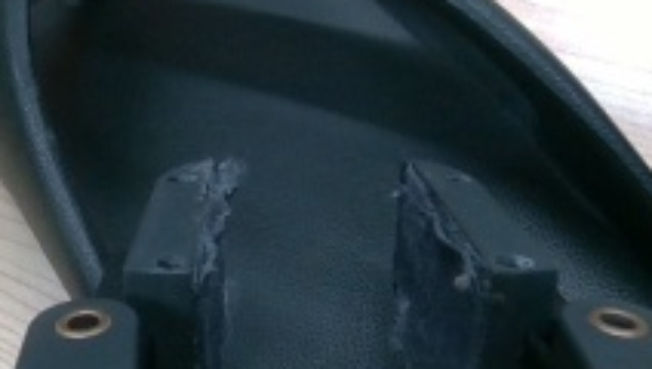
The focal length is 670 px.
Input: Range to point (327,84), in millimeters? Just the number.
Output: 169
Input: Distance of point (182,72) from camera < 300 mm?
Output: Yes
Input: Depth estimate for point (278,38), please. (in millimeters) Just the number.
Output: 176
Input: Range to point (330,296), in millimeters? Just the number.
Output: 131
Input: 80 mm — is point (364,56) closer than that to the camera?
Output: No
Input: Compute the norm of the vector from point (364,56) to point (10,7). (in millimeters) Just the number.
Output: 95
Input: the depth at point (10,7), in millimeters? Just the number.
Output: 97
